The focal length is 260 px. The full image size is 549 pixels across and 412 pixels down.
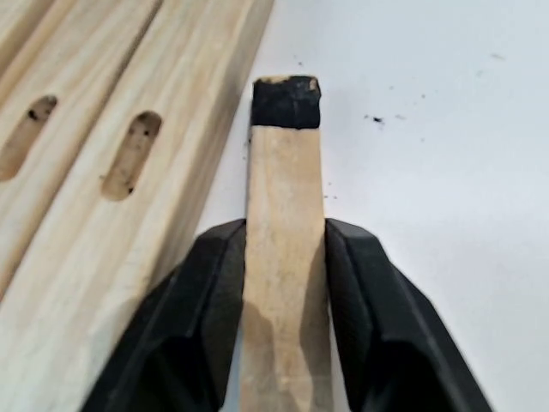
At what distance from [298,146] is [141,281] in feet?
0.237

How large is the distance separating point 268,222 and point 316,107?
0.171ft

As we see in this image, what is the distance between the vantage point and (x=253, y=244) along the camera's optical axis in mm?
88

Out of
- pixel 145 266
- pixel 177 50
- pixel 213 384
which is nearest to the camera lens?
pixel 213 384

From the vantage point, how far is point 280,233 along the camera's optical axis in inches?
3.47

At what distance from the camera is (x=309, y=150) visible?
101mm

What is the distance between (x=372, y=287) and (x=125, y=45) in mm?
141

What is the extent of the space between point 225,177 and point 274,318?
66mm

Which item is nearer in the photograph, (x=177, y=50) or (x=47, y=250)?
(x=47, y=250)

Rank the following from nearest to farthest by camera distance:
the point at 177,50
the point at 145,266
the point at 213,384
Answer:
the point at 213,384 < the point at 145,266 < the point at 177,50

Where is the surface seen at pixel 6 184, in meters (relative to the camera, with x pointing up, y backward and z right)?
(0.013, -0.094, -0.100)

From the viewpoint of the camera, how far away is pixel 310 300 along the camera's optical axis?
0.084 meters

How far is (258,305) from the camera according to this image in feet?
0.266

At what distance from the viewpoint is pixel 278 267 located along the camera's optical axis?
86 mm

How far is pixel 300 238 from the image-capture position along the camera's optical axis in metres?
0.089

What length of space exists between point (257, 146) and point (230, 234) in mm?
41

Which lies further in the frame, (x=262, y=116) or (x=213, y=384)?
(x=262, y=116)

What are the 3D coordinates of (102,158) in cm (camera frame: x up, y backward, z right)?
(2.2, -9.5, -6.4)

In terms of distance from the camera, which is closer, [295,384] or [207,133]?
[295,384]

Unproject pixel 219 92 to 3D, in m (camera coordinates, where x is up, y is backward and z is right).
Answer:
(0.051, -0.105, -0.023)

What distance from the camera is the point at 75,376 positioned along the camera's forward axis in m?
0.073

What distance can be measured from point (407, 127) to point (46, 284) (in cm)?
15.0

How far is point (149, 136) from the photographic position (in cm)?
10.0
